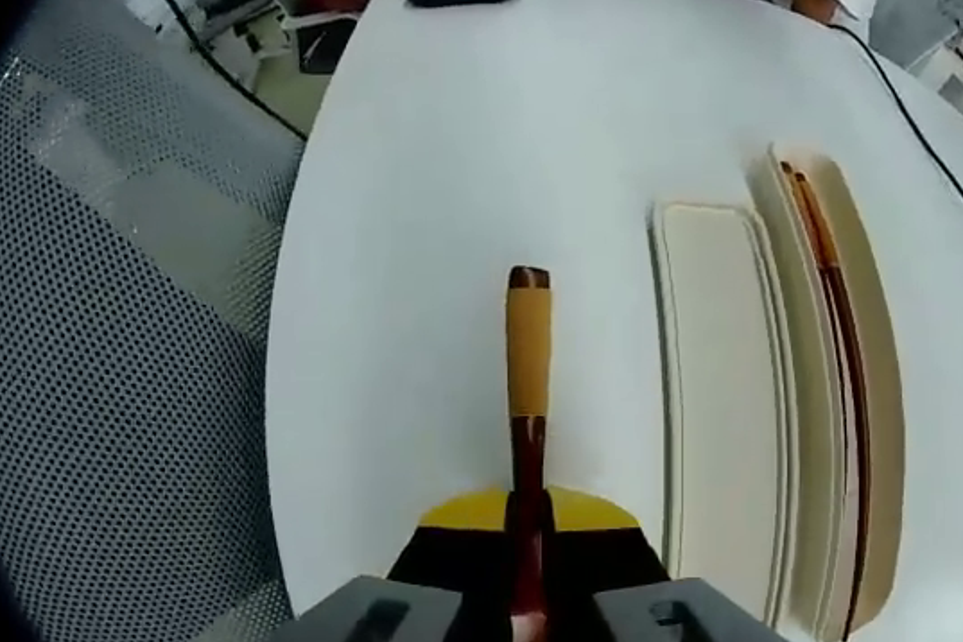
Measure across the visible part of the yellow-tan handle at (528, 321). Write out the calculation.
Physical size ≈ 5.1 cm
Edges: (528, 268), (528, 416)
Size in the image = 416 − 268 = 148 px
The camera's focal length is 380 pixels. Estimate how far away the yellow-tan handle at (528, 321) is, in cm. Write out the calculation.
Depth = focal length × physical size / size in the image = 380 × 5.1 / 148 = 13.1 cm
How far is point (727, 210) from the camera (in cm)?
15.3
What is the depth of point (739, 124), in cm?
17.3
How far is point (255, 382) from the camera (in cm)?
15.5
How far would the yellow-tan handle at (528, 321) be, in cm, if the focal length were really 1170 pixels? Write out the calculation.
Depth = focal length × physical size / size in the image = 1170 × 5.1 / 148 = 40.3 cm
